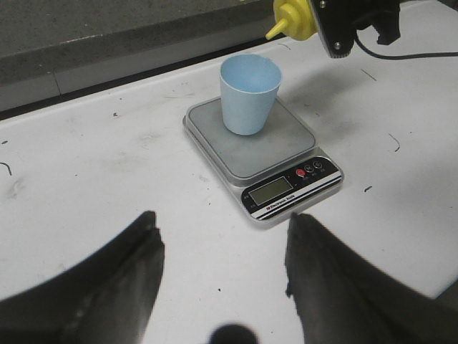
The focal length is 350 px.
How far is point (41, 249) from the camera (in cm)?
38.1
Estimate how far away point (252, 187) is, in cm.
42.7
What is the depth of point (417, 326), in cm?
6.1
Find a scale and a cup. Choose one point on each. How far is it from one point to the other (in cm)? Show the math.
Scale: pixel (275, 171), depth ≈ 44.4 cm
Cup: pixel (250, 78), depth ≈ 45.2 cm
Offset in the image plane ≈ 12.3 cm
Depth offset = 45.2 - 44.4 = 0.8 cm
Straight-line distance = √(offset in the image plane² + depth offset²) = √(12.3² + 0.8²) = 12.3 cm
